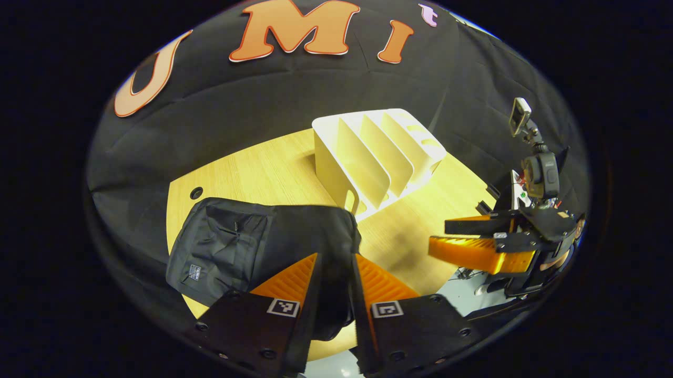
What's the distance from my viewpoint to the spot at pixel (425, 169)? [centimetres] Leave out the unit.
47.0
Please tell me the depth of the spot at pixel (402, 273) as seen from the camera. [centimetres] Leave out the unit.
35.3
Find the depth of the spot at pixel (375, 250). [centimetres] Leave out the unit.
39.3
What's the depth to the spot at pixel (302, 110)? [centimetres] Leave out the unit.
56.7
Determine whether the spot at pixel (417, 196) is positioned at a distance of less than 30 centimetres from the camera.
no
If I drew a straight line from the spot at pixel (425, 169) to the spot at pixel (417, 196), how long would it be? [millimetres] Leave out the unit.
104
